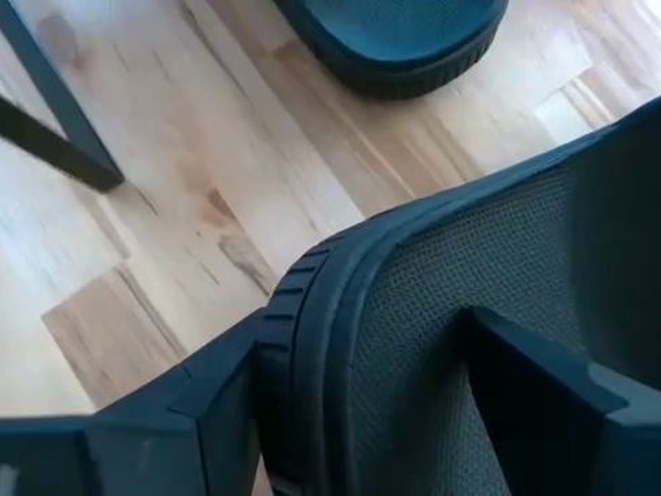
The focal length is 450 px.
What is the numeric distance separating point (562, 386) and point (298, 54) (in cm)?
17.7

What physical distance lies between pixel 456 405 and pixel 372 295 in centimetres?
3.5

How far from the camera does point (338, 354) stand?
8.2cm

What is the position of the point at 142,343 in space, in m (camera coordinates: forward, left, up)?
(0.181, 0.076, -0.039)

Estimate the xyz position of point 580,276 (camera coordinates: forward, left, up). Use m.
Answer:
(0.125, -0.070, -0.008)

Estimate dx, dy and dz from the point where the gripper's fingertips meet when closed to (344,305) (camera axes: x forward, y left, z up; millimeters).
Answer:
(-25, 8, 8)

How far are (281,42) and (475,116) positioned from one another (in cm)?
9.2

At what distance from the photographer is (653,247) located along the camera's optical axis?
14.0 centimetres

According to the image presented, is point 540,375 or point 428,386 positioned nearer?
point 540,375

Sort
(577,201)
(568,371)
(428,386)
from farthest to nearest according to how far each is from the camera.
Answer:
1. (577,201)
2. (428,386)
3. (568,371)

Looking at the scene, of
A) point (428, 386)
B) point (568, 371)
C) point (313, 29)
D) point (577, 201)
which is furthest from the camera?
point (313, 29)

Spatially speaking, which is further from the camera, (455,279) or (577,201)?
(577,201)

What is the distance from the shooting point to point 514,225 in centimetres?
11.3

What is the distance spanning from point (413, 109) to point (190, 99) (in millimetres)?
98

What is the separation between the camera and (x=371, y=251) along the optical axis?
3.59 inches

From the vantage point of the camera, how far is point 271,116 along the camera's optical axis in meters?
0.195

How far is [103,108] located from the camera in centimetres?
19.5

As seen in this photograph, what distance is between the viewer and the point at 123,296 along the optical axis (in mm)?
183

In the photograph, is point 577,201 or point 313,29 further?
point 313,29

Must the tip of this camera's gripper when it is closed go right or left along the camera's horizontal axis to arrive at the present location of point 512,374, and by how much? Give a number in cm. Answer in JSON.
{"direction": "right", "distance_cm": 2.2}

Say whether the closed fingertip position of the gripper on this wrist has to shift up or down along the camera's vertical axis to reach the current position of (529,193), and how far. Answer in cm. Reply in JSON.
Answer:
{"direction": "up", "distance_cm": 3.3}

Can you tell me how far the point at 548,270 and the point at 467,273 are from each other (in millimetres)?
29

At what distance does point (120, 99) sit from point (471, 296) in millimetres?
173

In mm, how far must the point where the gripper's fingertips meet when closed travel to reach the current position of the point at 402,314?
14

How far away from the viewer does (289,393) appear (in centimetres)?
8.2

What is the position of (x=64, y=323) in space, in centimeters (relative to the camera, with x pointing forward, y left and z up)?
(18.2, 10.9, -3.1)

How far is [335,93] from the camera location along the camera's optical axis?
19.6 centimetres
